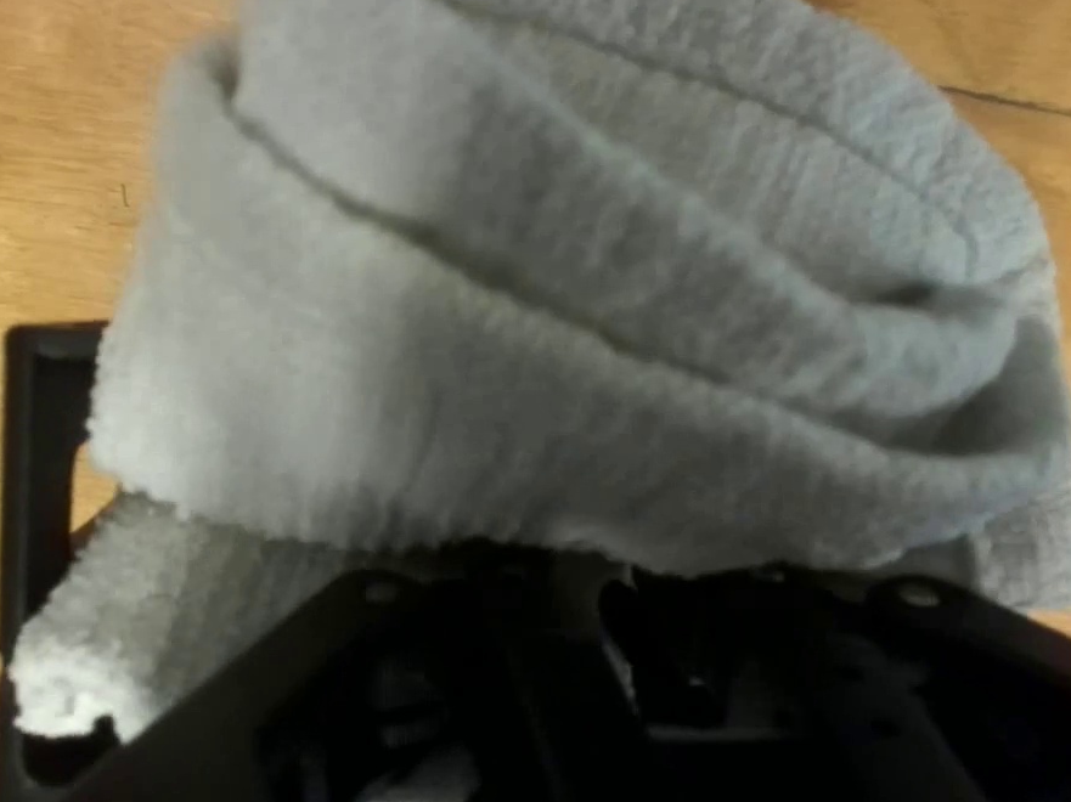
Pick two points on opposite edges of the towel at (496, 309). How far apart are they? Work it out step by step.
Actual span ≈ 15.5 cm
Endpoints: (99, 365), (1044, 233)
Span in pixels = sqrt((1044 - 99)^2 + (365 - 233)^2) = 954 px
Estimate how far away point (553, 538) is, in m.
0.14
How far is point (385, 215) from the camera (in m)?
0.12
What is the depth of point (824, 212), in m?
0.13
